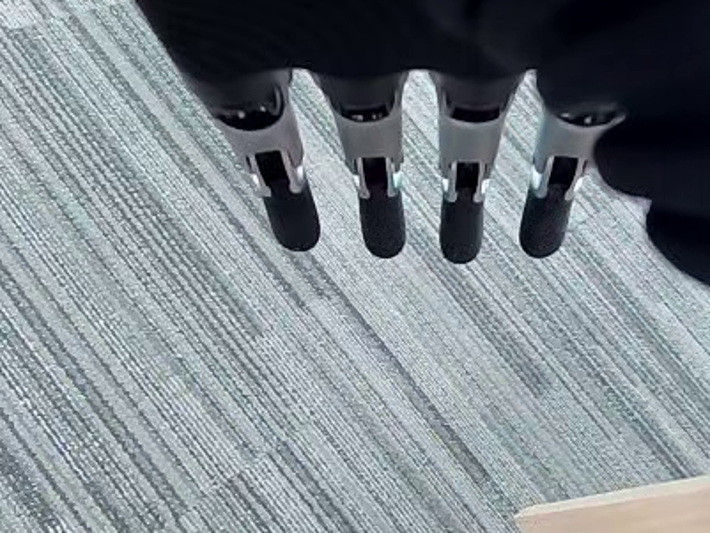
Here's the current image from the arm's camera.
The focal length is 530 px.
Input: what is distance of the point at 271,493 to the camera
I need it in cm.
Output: 44.8 cm
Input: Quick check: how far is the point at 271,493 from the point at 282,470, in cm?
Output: 2.0 cm
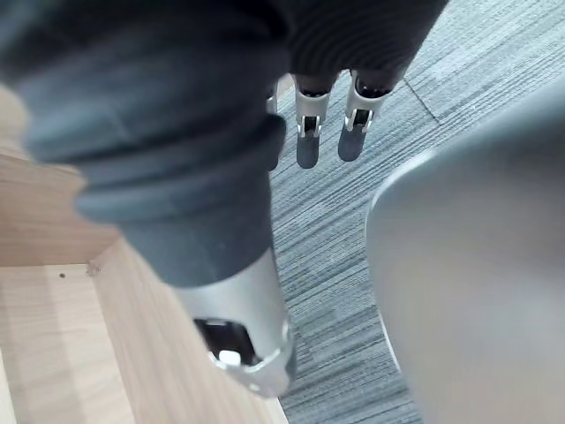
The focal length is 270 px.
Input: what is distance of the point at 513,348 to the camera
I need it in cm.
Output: 14.0 cm
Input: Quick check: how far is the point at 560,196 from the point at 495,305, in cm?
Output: 6.3 cm
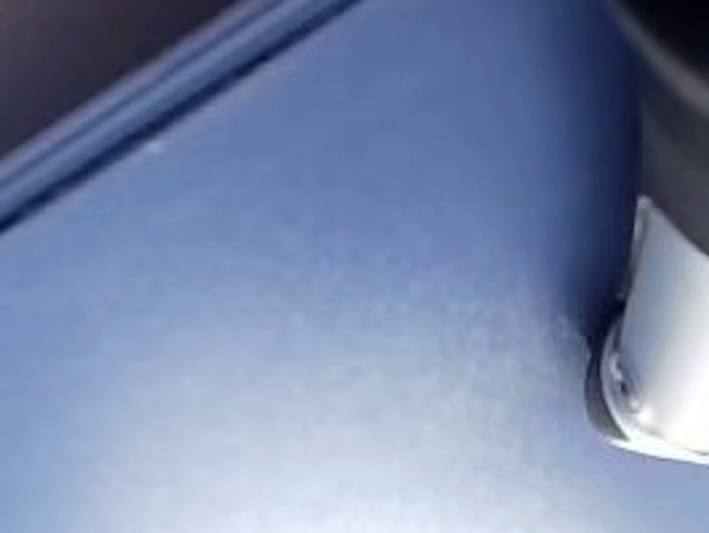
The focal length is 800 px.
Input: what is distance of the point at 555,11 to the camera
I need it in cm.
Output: 7.7 cm
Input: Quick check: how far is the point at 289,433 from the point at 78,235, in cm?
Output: 3.5 cm
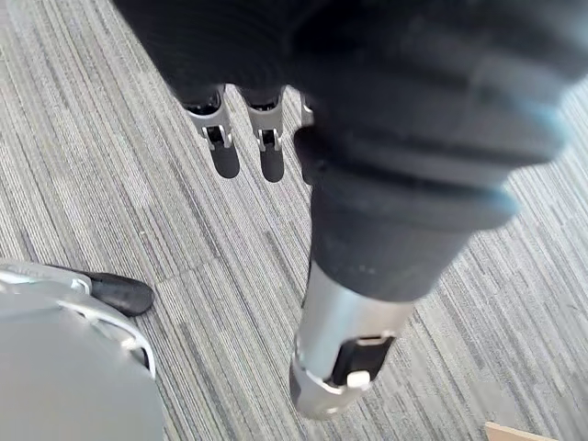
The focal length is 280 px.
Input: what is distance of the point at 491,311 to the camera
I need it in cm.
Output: 88.5 cm
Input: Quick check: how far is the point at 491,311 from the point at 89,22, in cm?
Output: 132.0 cm
